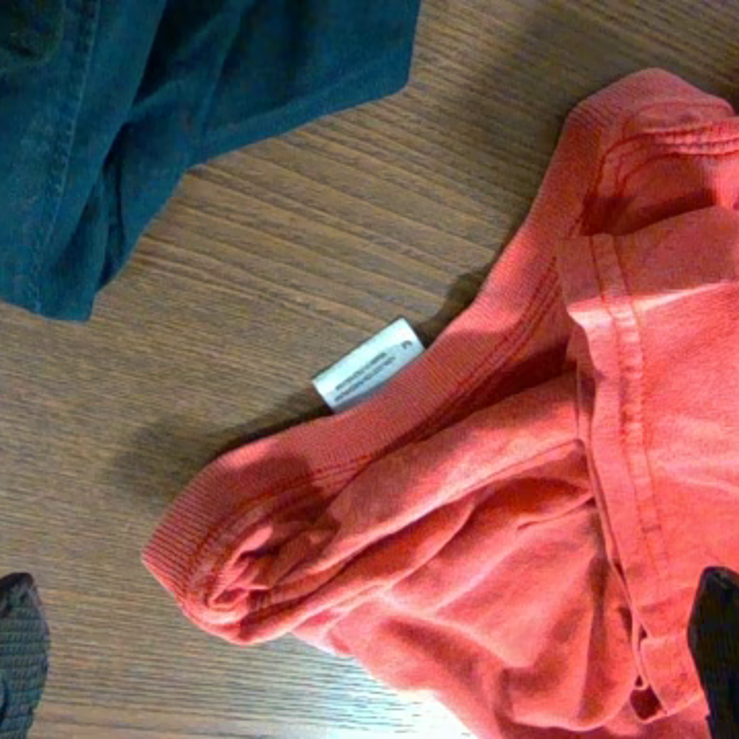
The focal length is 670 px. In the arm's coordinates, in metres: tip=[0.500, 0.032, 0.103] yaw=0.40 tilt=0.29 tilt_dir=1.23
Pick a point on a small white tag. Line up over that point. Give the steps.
Small white tag: at (368, 366)
Going straight down, the gripper lands at: (301, 397)
Error right in the image: about 0.020 m
Error up in the image: about 0.009 m
Image right, in the arm's axes = (cos(yaw), sin(yaw)) = (cos(0.40), sin(0.40)) = (0.921, 0.389)
Image up, in the arm's axes = (-sin(yaw), cos(yaw)) = (-0.389, 0.921)
Move = error right * image right + error up * image up = 0.020 * (0.921, 0.389) + 0.009 * (-0.389, 0.921) = (0.015, 0.016) m
Goal = tip + move = (0.500, 0.032) + (0.015, 0.016) = (0.515, 0.048) m
Distance to move = sqrt(0.015^2 + 0.016^2) = 0.022 m
Already lined up (within 0.02 m)? 0.022 >= 0.02, so no
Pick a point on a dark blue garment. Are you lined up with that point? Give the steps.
Dark blue garment: at (159, 83)
Going straight down, the gripper lands at: (301, 397)
Error right in the image: about -0.033 m
Error up in the image: about 0.081 m
Image right, in the arm's axes = (cos(yaw), sin(yaw)) = (cos(0.40), sin(0.40)) = (0.921, 0.389)
Image up, in the arm's axes = (-sin(yaw), cos(yaw)) = (-0.389, 0.921)
Move = error right * image right + error up * image up = -0.033 * (0.921, 0.389) + 0.081 * (-0.389, 0.921) = (-0.062, 0.062) m
Goal = tip + move = (0.500, 0.032) + (-0.062, 0.062) = (0.438, 0.094) m
Distance to move = sqrt((-0.062)^2 + 0.062^2) = 0.088 m
Lined up (within 0.02 m)? 0.088 >= 0.02, so no
